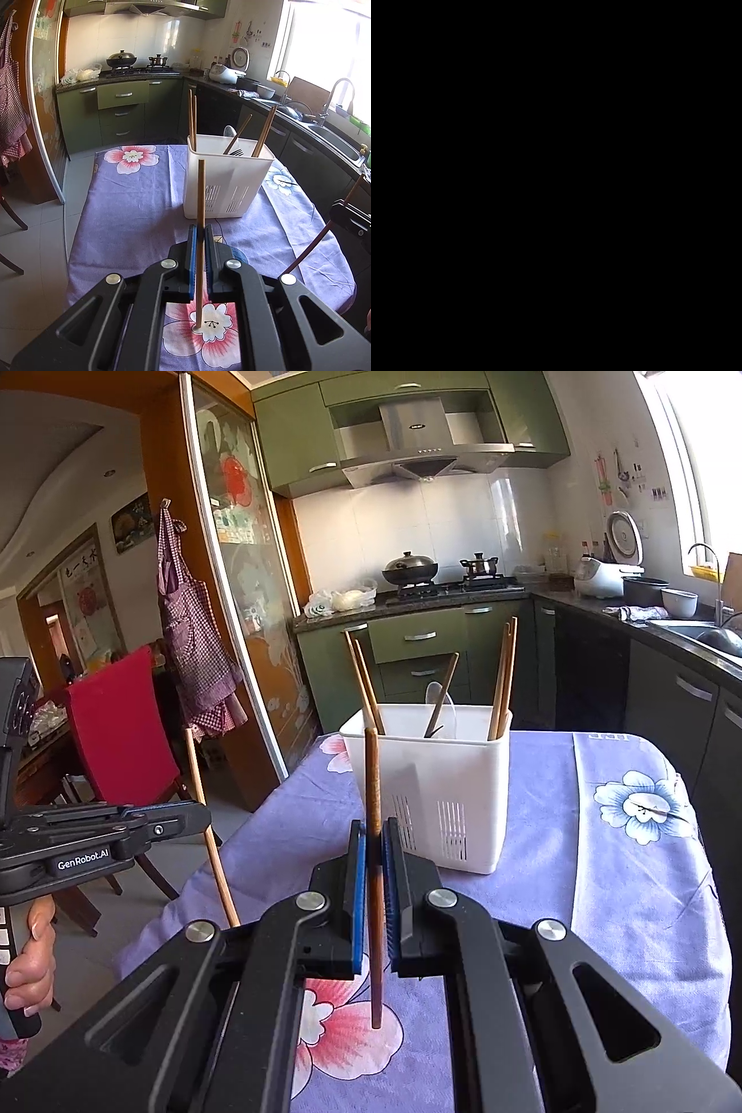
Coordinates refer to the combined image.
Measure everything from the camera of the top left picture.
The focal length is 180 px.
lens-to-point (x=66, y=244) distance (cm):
94
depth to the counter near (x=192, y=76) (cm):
159
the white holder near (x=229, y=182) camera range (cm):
29
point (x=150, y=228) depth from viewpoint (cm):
33
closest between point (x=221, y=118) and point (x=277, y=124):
point (x=277, y=124)
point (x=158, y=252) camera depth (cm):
29
